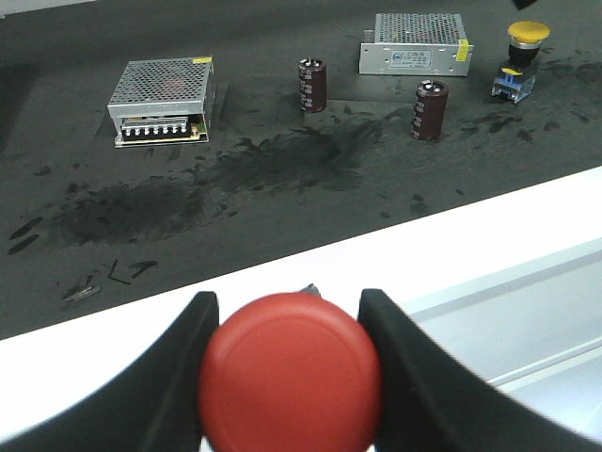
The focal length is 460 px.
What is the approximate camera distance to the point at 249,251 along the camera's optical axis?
0.36 m

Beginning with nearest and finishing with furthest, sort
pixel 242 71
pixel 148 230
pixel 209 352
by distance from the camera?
1. pixel 209 352
2. pixel 148 230
3. pixel 242 71

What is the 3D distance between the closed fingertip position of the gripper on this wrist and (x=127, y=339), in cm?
21.6

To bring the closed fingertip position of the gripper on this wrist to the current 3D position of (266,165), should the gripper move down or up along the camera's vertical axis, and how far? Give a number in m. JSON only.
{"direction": "up", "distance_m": 0.069}

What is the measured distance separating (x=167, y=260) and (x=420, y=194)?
220mm

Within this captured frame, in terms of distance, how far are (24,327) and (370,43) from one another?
1.491 ft

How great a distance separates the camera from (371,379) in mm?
94

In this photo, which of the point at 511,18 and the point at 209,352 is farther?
the point at 511,18

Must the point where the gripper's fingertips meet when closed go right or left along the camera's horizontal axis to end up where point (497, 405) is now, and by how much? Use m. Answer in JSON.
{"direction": "right", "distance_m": 0.031}

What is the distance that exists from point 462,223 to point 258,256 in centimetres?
15.5

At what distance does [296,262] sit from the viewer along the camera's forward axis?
32.1cm

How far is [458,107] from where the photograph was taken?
0.51m

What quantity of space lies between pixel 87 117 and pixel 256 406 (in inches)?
20.51

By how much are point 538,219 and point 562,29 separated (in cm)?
44.1

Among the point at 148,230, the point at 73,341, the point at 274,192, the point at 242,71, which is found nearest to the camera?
the point at 73,341

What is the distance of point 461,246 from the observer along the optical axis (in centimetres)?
33.0

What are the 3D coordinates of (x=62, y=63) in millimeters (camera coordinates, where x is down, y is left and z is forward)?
(-198, 320, 657)

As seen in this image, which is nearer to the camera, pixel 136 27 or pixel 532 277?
pixel 532 277

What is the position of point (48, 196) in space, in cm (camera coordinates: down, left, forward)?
(-0.8, 22.3, 43.0)

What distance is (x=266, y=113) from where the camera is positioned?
0.52 metres

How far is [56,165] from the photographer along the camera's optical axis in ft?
1.53

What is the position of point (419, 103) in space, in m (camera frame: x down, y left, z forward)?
(-0.098, -0.123, 0.448)

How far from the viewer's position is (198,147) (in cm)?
48.0

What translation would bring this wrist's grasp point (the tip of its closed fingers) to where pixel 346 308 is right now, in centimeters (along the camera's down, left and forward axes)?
(3.6, -3.5, 17.6)

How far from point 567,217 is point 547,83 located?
25.7 cm

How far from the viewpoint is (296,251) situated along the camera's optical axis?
0.36 meters

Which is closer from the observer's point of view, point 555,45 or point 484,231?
point 484,231
